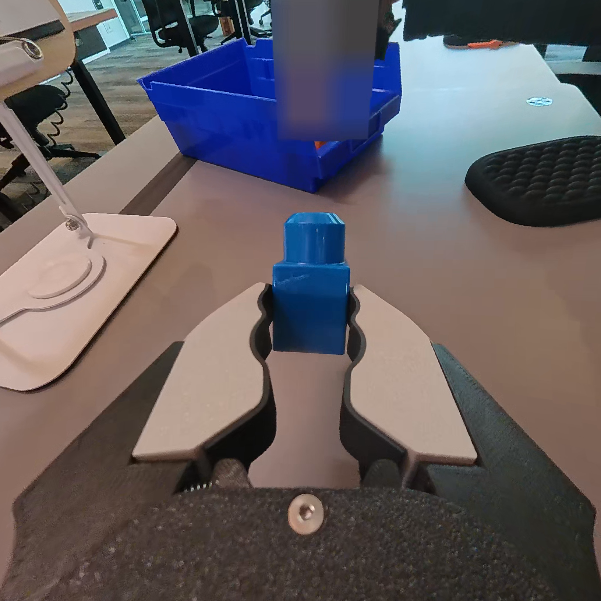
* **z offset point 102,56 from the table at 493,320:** 443.5 cm.
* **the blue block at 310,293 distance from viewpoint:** 12.2 cm.
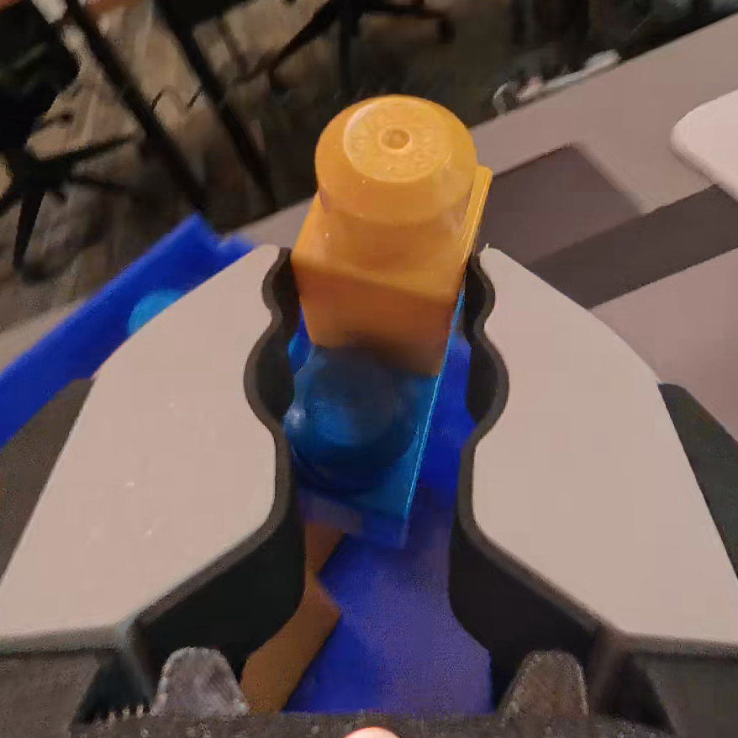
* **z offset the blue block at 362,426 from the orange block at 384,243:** 2.9 cm.
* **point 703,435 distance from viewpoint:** 8.5 cm.
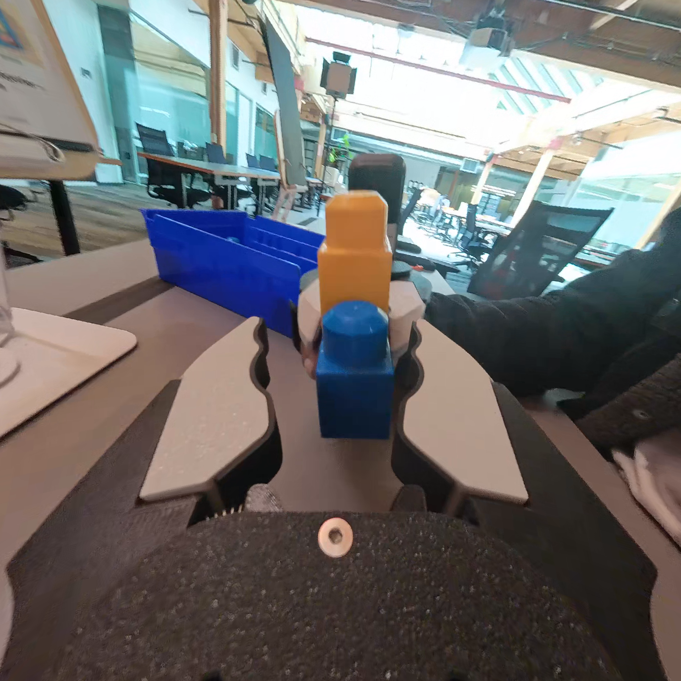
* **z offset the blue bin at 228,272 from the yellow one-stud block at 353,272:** 25.6 cm.
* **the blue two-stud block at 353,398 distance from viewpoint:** 12.1 cm.
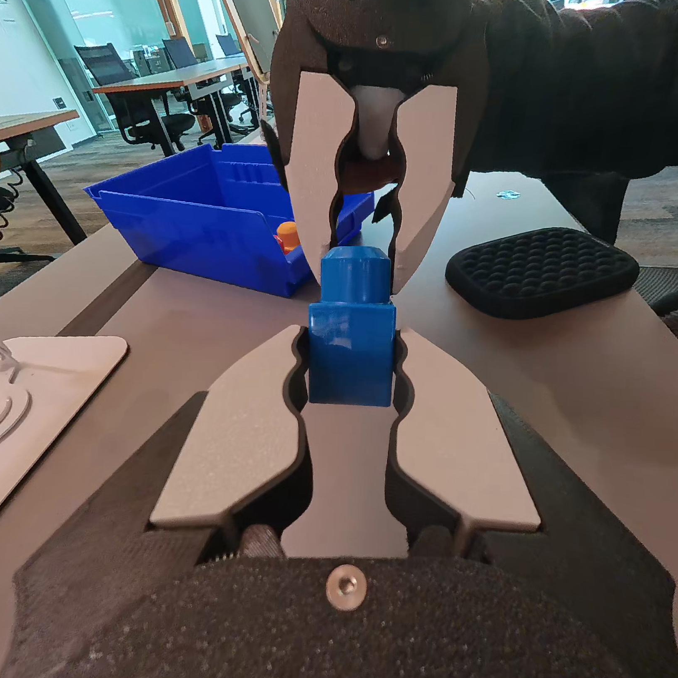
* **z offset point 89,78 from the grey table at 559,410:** 487.9 cm.
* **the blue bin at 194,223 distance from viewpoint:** 37.1 cm.
